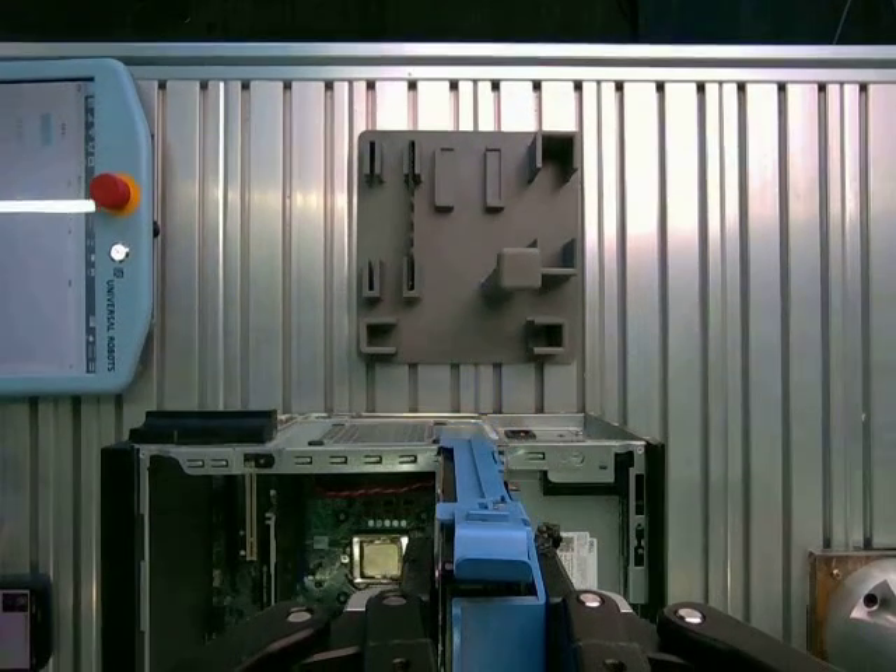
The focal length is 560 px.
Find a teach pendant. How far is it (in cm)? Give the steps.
Location: (70, 223)
Edge pixels: (77, 62), (77, 394)
Apparent size = 394 - 62 = 332 px
Physical size ≈ 29.0 cm
Distance = focal length * physical size / apparent size = 560 * 29.0 / 332 = 48.9 cm
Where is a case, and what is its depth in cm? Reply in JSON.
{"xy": [182, 462], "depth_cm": 34.7}
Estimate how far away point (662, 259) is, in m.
0.528
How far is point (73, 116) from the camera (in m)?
0.482
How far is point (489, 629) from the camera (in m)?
0.124
